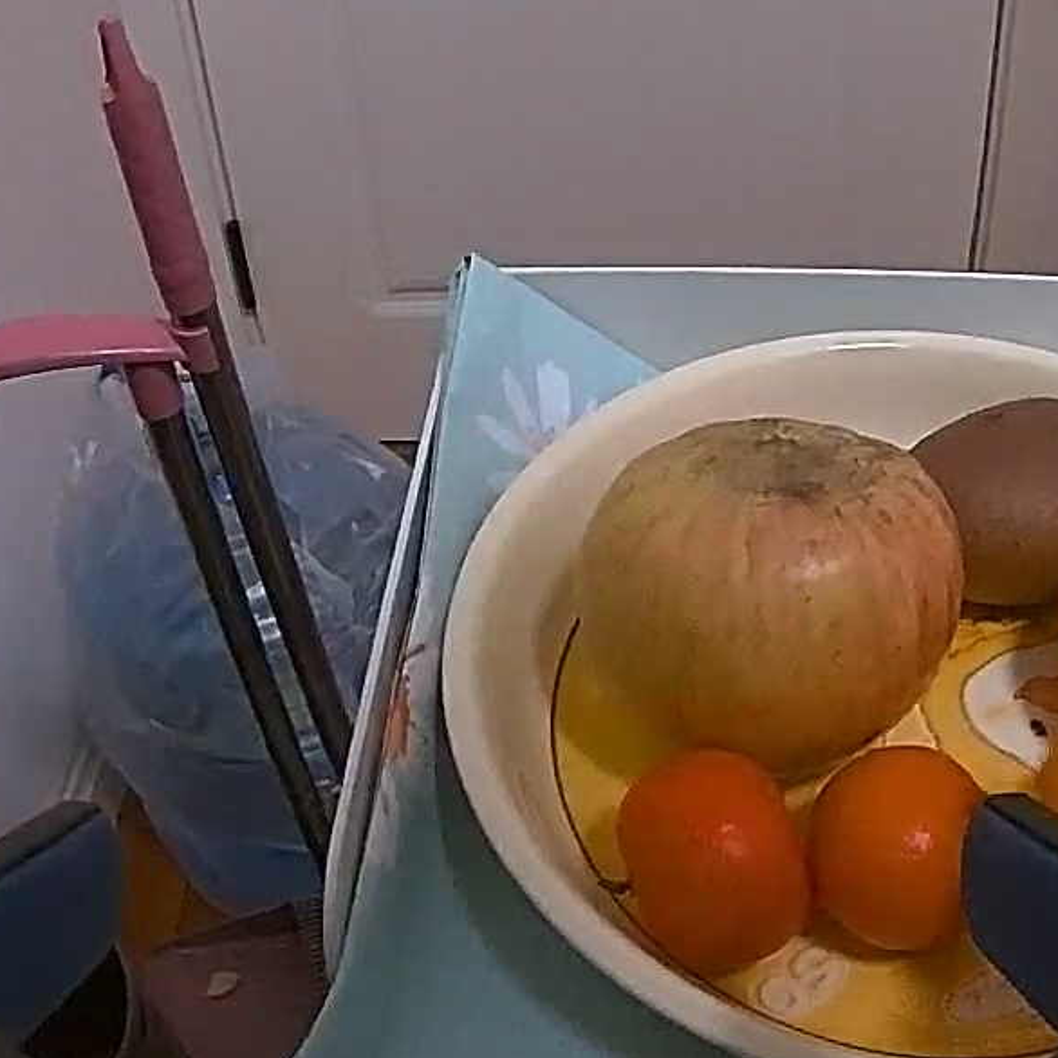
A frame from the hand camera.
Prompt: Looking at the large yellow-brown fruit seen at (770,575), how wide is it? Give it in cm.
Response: ~6.9 cm.

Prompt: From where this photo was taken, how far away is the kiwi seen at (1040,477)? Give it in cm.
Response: ~28.6 cm.

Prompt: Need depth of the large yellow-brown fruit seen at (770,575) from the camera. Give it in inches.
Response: ~9.0 in.

